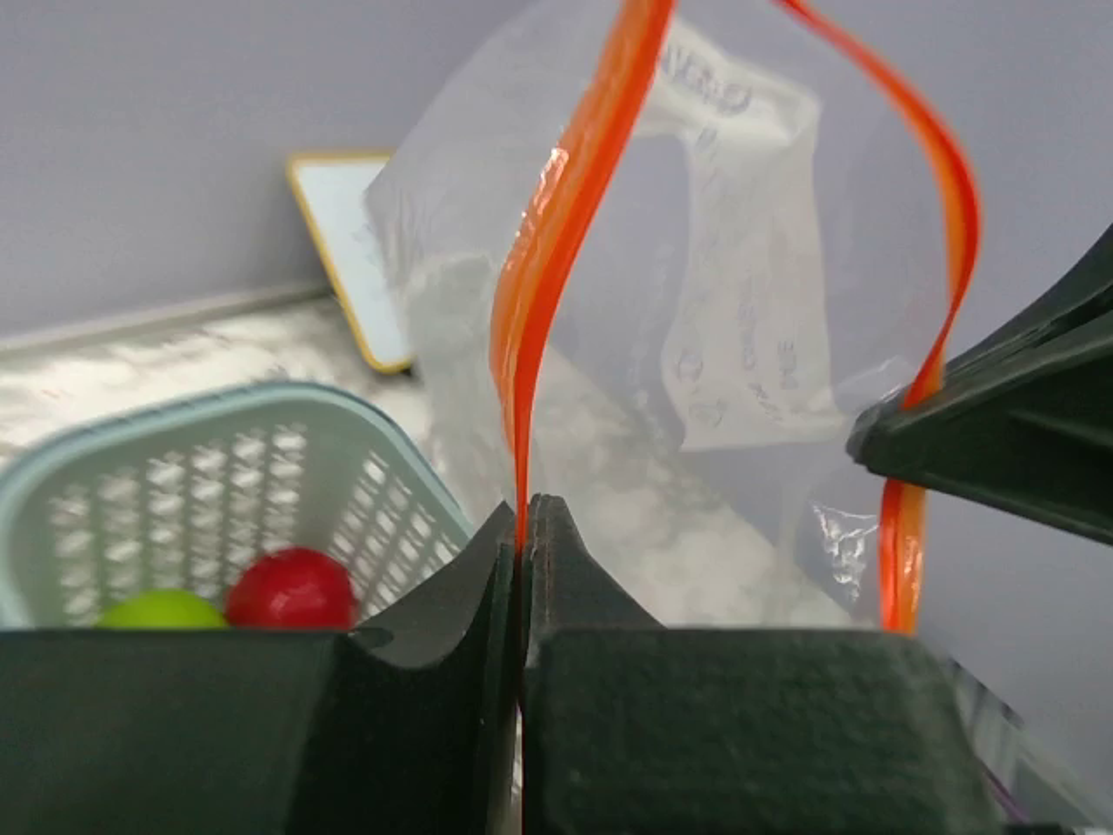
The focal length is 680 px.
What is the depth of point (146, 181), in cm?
53.0
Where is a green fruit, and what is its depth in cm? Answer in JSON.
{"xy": [164, 607], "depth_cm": 35.7}
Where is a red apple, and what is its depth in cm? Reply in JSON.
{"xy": [296, 590], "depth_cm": 39.2}
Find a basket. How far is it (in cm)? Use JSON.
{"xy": [167, 496], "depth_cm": 34.9}
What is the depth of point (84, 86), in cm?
45.4
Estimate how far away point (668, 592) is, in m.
0.62
